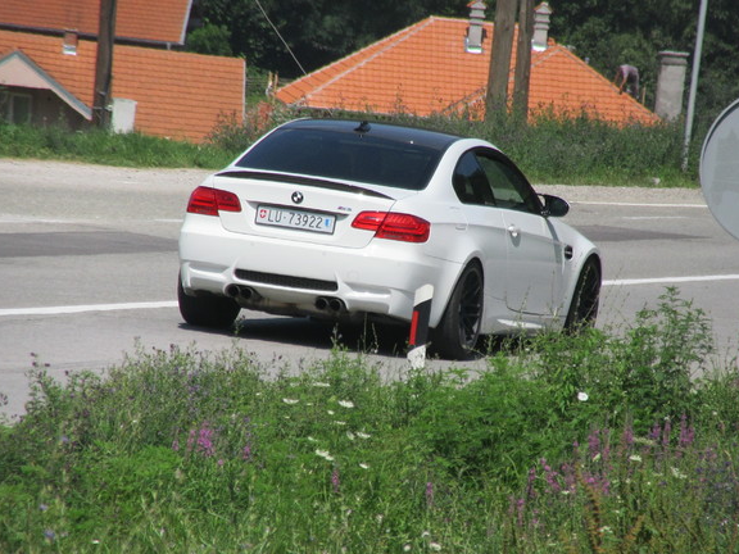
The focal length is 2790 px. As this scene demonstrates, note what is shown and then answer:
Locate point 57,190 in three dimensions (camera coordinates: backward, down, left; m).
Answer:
(-40.39, -1.25, 4.52)

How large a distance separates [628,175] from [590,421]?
52.3m

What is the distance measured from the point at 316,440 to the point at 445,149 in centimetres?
833

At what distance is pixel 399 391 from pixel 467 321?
5.37 m

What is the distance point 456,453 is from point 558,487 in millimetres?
1314

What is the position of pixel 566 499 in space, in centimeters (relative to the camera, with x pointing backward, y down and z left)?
(-1101, 88, -78)

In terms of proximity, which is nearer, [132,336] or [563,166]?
[132,336]

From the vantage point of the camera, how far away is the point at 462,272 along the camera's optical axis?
1851 centimetres

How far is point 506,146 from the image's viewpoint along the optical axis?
6002 cm

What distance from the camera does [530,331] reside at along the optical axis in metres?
21.2

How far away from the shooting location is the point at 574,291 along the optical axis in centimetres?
2201

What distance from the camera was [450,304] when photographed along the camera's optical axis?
18.3 metres

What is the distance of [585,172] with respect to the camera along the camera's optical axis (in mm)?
62980

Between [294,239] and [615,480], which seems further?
[294,239]

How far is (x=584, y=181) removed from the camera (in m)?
61.5

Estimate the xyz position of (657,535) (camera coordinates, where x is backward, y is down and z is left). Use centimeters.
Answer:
(-949, 88, -98)

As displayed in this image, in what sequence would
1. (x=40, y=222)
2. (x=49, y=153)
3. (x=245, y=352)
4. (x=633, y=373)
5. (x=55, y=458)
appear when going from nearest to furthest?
(x=55, y=458), (x=633, y=373), (x=245, y=352), (x=40, y=222), (x=49, y=153)

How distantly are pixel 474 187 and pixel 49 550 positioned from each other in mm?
11196

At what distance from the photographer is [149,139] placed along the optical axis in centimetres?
5646

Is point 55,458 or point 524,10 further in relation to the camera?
point 524,10

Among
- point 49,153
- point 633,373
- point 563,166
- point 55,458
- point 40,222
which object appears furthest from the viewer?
point 563,166

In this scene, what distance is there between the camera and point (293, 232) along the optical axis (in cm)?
1797

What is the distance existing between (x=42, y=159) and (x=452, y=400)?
3768cm
